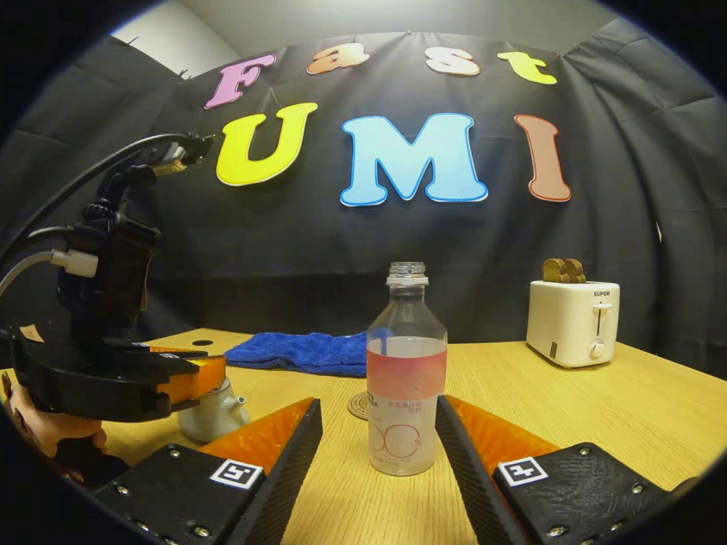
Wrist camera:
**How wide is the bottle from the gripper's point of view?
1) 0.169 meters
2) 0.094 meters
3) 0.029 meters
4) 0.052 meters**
4)

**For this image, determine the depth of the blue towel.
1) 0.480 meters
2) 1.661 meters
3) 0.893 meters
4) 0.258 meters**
1)

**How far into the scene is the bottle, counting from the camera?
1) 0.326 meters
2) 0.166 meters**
2)

